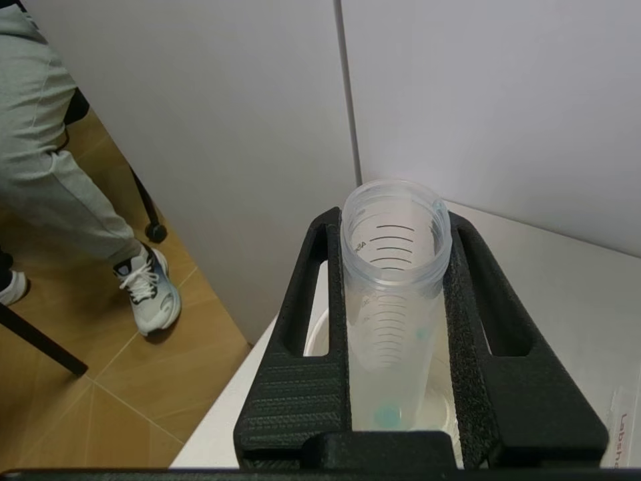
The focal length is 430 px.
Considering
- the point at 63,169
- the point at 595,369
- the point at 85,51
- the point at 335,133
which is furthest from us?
the point at 63,169

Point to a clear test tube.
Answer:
(392, 314)

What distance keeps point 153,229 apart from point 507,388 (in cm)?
160.0

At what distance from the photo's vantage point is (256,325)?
1.037 meters

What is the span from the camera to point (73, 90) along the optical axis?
1170 millimetres

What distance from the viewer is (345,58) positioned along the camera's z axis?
0.299 metres

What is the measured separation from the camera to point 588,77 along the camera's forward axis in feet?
0.710

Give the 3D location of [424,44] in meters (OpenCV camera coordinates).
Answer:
(0.063, -0.119, 0.256)

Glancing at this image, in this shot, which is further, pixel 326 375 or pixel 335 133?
pixel 335 133

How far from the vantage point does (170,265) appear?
4.741 ft

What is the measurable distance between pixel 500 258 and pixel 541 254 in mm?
29

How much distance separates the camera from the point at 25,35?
1057 mm

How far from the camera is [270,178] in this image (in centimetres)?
49.7

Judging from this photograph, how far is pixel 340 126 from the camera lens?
35.4cm

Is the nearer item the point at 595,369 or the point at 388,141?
the point at 595,369

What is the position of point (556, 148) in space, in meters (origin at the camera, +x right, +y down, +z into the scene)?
(0.148, -0.057, 0.257)

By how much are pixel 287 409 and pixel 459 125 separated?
10.11 inches

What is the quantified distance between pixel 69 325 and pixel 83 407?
0.292 m
